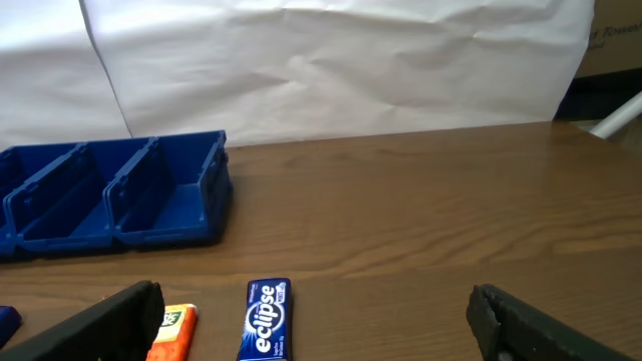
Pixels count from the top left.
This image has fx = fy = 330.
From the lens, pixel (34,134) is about five hundred seventy-one millimetres away.
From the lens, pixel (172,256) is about three hundred sixty-six millimetres away.
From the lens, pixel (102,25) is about four hundred ninety millimetres away.
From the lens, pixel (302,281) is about three hundred twenty-four millimetres away.
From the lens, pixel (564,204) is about four hundred thirteen millimetres away.
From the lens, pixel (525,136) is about five hundred ninety-six millimetres away.
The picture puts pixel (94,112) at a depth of five hundred fifty-seven millimetres.
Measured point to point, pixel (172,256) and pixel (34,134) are four hundred twenty-five millimetres apart.
